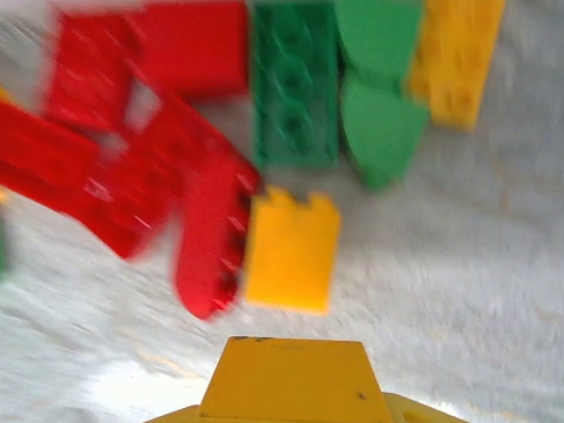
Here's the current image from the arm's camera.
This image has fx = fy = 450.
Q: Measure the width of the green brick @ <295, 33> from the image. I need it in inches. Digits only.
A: 1.3
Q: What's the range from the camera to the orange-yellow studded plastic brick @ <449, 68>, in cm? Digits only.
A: 17.7
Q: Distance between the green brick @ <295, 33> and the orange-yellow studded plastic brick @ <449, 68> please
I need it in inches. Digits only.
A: 2.5
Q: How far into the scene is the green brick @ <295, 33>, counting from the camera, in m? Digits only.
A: 0.166
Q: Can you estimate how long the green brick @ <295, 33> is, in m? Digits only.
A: 0.060
